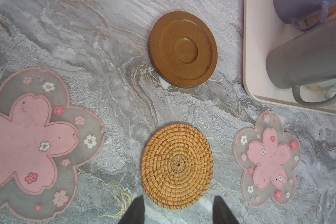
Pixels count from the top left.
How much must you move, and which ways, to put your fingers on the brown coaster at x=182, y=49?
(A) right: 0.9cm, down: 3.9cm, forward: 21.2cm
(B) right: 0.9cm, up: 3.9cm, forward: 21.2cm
(B) right: 0.9cm, up: 3.9cm, forward: 21.2cm
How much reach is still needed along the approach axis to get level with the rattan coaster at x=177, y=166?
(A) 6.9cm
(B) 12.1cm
(B) 12.1cm
